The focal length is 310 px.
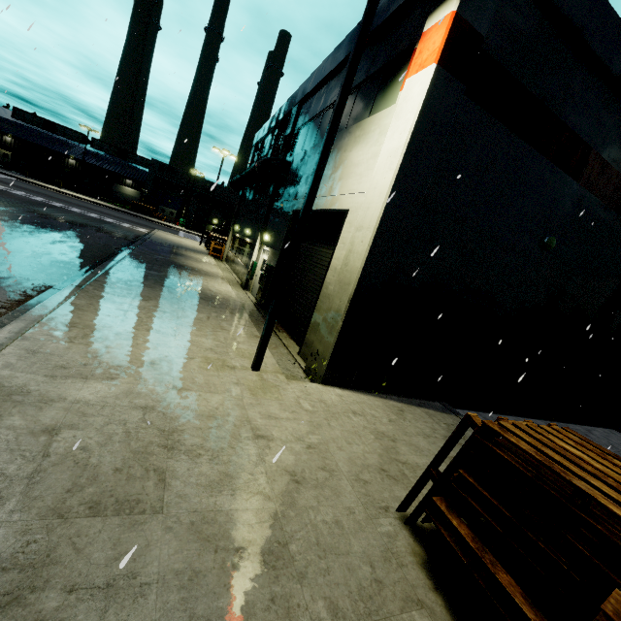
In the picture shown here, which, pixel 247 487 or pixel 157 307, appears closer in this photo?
pixel 247 487

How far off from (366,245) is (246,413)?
444cm

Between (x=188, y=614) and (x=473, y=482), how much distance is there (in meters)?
2.95

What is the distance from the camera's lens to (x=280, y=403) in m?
6.15

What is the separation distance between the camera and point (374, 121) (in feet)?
28.4

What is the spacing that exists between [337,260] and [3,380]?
7092mm

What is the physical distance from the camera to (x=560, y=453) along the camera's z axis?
10.7 ft

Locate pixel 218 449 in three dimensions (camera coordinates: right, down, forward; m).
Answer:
(-1.27, 1.93, 4.31)

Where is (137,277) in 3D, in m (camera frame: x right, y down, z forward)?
(-6.63, -1.28, 11.89)

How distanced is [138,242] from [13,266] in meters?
12.0

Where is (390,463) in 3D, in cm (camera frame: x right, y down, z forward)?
(139, 265, 539)

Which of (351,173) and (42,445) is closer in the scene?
(42,445)

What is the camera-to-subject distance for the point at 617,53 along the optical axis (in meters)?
8.06

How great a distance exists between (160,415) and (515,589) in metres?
4.54

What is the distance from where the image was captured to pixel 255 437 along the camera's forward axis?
486 centimetres

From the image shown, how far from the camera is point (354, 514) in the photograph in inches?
157

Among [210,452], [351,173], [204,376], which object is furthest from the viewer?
[351,173]

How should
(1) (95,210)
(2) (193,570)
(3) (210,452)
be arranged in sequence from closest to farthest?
(2) (193,570) → (3) (210,452) → (1) (95,210)

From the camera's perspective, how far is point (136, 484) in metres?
3.38

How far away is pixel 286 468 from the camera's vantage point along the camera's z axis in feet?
14.5

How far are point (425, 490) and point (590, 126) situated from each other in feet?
35.5

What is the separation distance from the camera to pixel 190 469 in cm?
383

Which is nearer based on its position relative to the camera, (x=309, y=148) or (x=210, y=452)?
(x=210, y=452)
